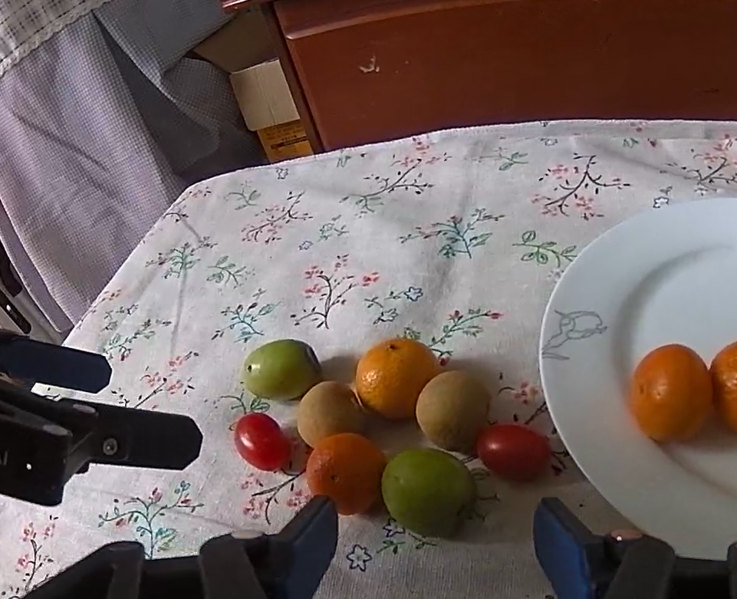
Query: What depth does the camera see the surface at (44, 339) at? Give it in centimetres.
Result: The surface at (44, 339) sits about 83.8 cm away.
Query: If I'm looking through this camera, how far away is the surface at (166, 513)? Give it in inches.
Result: The surface at (166, 513) sits about 9.1 in away.
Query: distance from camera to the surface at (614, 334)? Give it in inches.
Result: Maybe 8.6 in.
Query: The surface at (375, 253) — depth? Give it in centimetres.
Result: The depth is 32.5 cm.
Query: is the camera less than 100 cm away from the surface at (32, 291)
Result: Yes.
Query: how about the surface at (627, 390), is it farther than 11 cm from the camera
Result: Yes.
